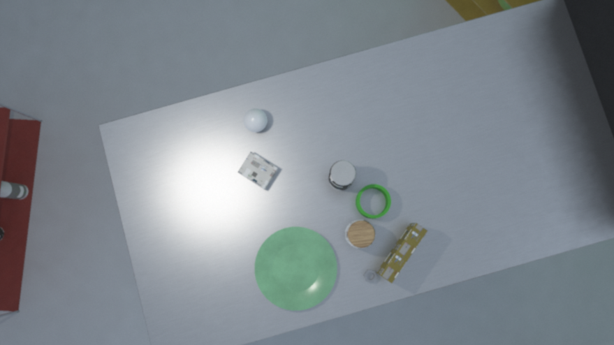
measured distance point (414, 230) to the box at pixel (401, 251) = 0.06 meters
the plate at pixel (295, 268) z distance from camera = 1.42 meters
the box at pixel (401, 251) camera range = 1.34 meters
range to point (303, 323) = 1.41 meters
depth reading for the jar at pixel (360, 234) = 1.34 meters
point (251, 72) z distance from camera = 2.43 meters
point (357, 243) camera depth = 1.34 meters
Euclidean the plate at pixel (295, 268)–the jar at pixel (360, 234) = 0.21 meters
